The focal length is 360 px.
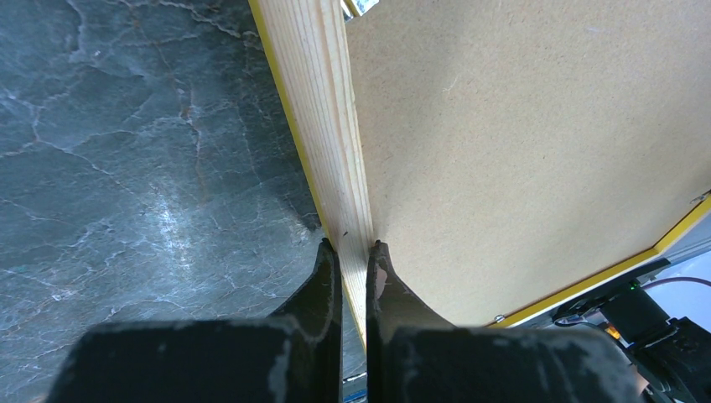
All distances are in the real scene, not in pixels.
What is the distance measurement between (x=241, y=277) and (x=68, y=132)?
0.282ft

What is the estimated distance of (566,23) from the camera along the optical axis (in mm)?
113

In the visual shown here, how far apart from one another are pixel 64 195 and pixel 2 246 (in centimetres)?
2.5

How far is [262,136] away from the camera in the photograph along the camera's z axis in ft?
0.346

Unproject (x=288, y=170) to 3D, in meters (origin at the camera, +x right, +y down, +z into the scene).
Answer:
(-0.024, -0.010, 0.119)

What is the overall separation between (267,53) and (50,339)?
0.138m

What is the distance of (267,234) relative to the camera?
13.9 cm

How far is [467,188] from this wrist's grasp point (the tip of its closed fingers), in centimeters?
5.6

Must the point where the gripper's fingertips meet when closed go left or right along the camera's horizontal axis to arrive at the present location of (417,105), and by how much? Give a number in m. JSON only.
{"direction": "right", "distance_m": 0.020}

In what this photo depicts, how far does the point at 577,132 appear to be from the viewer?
162 millimetres

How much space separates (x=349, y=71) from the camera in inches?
3.59

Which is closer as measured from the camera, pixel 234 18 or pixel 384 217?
pixel 234 18

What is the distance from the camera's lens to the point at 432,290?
229mm

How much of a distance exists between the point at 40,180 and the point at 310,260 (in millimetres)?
99

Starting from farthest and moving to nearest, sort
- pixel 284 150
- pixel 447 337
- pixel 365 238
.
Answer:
pixel 365 238
pixel 284 150
pixel 447 337

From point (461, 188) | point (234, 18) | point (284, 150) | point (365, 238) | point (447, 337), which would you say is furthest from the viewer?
point (461, 188)

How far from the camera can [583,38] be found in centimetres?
12.1

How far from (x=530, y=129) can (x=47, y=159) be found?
15.8cm

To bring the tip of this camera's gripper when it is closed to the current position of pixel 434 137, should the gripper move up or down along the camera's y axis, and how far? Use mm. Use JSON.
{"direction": "up", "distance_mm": 42}

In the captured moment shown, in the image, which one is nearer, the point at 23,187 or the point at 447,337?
the point at 447,337

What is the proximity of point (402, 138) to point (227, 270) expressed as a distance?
0.087m

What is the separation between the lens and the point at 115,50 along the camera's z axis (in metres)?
0.076

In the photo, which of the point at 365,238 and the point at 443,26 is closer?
the point at 443,26

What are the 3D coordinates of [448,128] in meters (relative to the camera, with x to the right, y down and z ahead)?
(0.031, -0.026, 0.128)

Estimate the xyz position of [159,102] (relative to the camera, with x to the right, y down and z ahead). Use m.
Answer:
(-0.049, -0.024, 0.087)

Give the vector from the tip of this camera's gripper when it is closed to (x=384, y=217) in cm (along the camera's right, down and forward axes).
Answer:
(1.2, -1.2, 0.3)

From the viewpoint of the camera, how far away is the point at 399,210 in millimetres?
153
